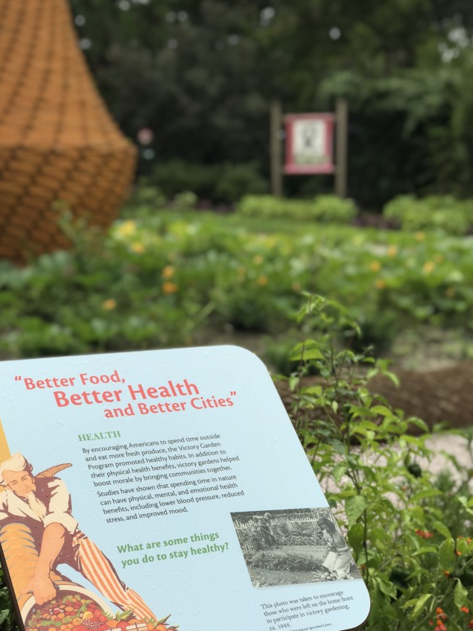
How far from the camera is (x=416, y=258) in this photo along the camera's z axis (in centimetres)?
605

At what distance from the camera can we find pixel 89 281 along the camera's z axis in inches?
183

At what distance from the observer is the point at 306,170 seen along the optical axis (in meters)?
14.2

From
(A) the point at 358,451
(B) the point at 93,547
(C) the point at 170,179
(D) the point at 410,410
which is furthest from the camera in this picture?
(C) the point at 170,179

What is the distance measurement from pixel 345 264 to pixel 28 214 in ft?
6.82

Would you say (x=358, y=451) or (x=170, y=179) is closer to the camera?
(x=358, y=451)

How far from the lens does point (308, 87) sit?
21.0 meters

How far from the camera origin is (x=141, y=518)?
1156mm

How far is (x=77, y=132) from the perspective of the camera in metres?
5.29

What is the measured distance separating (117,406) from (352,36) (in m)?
22.5

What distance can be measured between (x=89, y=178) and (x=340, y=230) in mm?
4115

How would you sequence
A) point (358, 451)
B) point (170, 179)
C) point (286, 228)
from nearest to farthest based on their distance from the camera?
point (358, 451) < point (286, 228) < point (170, 179)

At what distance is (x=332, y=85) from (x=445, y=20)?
427 inches

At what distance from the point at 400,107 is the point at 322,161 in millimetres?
2362

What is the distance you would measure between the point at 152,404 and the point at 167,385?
0.05 m

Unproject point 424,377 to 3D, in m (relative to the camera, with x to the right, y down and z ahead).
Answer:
(0.78, 0.26, 3.64)

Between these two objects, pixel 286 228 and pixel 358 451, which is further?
pixel 286 228

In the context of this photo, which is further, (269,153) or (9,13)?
(269,153)

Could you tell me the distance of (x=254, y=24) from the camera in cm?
2371

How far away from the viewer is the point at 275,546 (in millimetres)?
1209

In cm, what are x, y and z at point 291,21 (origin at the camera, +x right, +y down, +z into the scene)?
(141, -751, 2231)

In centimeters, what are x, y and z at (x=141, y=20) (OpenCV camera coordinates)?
(-243, -753, 2217)

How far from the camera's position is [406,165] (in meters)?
15.9
